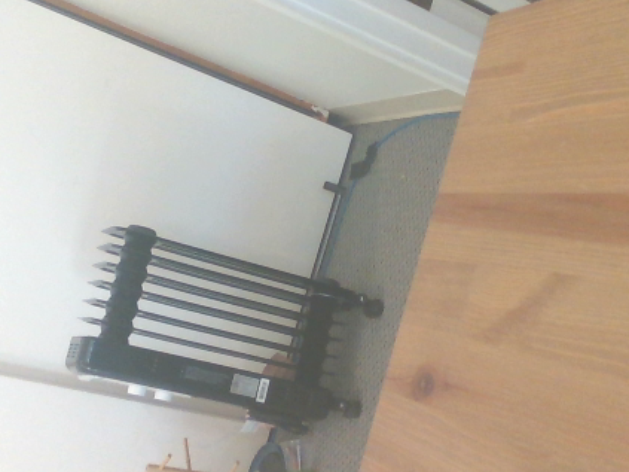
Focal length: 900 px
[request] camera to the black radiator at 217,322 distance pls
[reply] I'd say 206.7 centimetres.
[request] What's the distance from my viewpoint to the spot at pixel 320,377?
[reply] Roughly 218.3 centimetres from the viewpoint.
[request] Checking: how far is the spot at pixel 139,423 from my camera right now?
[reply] I'd say 217.7 centimetres.
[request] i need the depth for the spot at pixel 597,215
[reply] 48.0 centimetres from the camera.
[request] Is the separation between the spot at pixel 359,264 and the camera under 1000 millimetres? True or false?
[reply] false
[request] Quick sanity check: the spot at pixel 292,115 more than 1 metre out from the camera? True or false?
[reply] true
